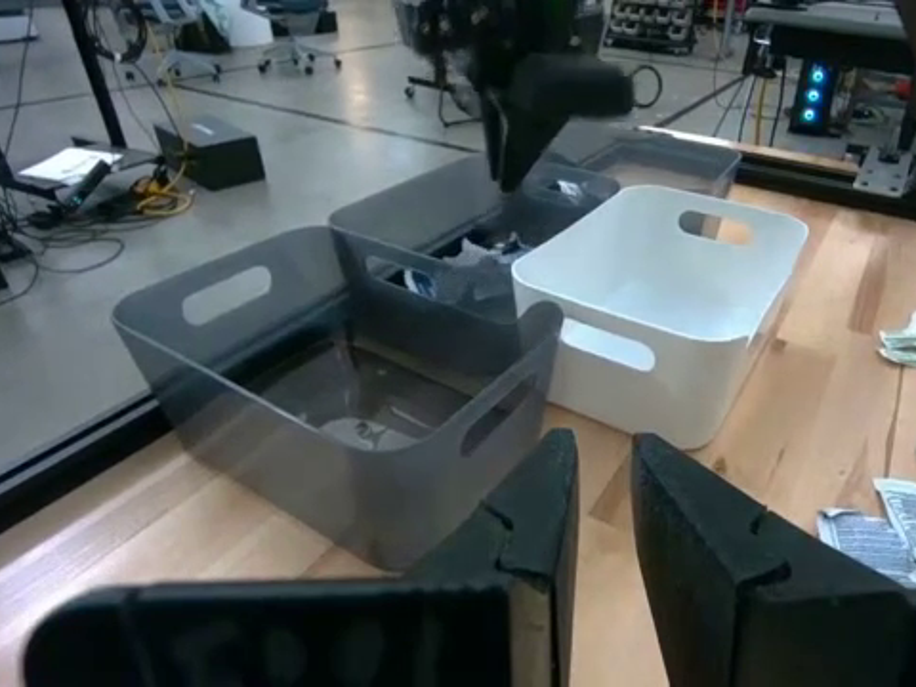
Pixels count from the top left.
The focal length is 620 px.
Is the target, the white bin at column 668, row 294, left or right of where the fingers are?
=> right
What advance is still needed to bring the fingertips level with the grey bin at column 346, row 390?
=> 27.1 cm
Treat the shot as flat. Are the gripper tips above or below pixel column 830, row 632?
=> above
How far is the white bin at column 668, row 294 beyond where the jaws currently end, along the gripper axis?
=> 39.7 cm
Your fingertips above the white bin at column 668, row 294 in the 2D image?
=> no
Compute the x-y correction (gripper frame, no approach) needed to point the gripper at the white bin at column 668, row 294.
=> right: 8.4 cm; down: 7.6 cm
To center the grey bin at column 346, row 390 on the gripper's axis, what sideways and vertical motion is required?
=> left: 14.5 cm; down: 10.6 cm
